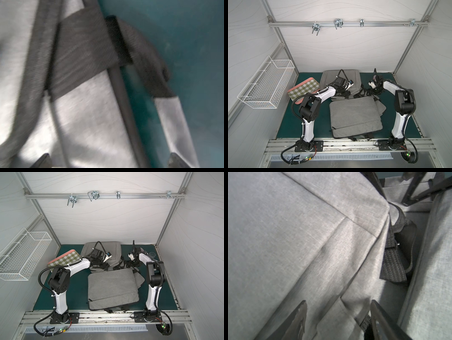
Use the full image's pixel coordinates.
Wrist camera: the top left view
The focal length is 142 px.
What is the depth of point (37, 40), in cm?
8.1
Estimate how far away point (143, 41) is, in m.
0.095
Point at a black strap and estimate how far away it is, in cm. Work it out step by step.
Location: (86, 49)
Edge pixels: (60, 26), (89, 78)
Span in pixels = sqrt((89 - 60)**2 + (78 - 26)**2) = 60 px
Actual span ~ 3.4 cm
Depth = focal length * actual span / span in pixels = 142 * 3.4 / 60 = 8.0 cm
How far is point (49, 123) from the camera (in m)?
0.091
